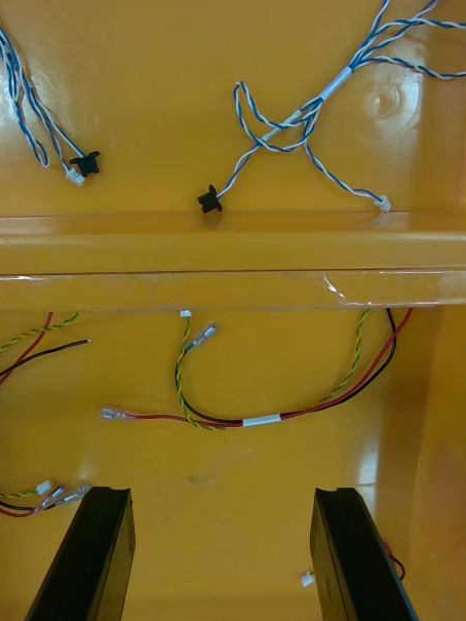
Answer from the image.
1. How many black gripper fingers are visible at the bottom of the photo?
Two
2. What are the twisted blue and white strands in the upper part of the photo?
They are electrical wires with small connectors on their ends.
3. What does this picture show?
Several bundles of colored wires with connectors lie in yellow-orange bins, with two dark gripper fingers reaching in from the bottom edge.
4. What's the range from the camera to the spot near (233, 247) (centimeters)? Tell me briefly.
The spot near (233, 247) is at a depth of 15.8 centimeters.
